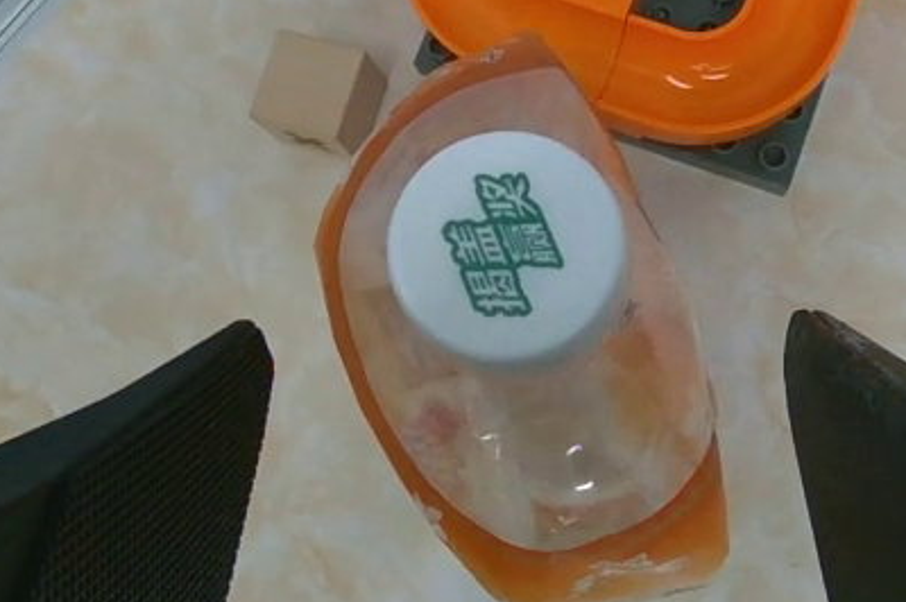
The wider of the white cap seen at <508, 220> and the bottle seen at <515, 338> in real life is the bottle.
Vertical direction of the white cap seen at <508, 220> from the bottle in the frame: up
